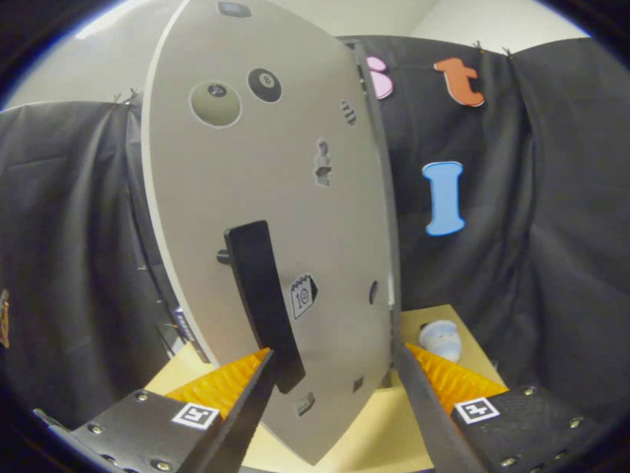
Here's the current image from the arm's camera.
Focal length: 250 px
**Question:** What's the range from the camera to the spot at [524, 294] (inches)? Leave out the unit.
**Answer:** 31.8

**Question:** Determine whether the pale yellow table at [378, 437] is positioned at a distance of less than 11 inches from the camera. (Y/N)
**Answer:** N.

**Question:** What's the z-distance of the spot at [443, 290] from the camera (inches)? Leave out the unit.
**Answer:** 37.1

